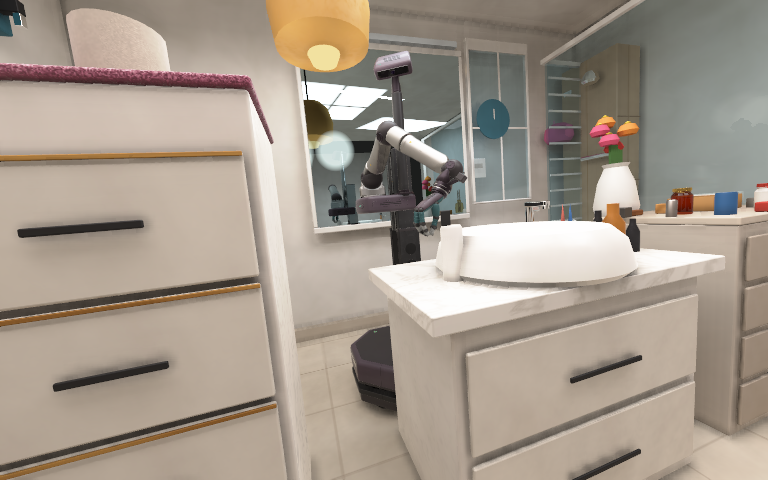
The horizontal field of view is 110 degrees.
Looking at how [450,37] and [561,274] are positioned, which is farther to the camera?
[450,37]

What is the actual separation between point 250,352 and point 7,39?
2.16 meters

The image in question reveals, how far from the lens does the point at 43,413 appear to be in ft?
1.67

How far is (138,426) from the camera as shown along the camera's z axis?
55.6cm

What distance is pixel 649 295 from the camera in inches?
33.89

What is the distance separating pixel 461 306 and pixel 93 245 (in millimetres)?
764

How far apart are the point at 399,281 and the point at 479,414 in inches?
16.98

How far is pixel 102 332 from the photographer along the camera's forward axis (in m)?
0.53

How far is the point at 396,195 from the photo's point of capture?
1329 mm

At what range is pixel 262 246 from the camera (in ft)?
2.01

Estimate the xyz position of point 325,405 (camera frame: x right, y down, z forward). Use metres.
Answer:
(-0.317, 0.896, 1.472)

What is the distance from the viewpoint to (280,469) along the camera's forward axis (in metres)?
0.65

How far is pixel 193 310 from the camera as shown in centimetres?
56.9

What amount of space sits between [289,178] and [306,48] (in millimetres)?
1079

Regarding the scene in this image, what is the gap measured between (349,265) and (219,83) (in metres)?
1.90

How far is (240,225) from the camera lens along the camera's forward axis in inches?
22.91

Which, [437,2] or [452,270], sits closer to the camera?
[452,270]

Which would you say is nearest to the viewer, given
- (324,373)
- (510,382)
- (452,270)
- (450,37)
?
(510,382)

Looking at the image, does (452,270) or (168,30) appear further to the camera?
(168,30)

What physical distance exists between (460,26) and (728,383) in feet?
9.80

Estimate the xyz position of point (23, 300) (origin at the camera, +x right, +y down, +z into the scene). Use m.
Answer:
(-0.650, 0.109, 0.490)

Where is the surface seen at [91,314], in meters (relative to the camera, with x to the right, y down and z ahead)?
(-0.559, 0.142, 0.520)

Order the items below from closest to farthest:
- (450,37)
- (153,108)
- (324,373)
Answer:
(153,108) < (324,373) < (450,37)
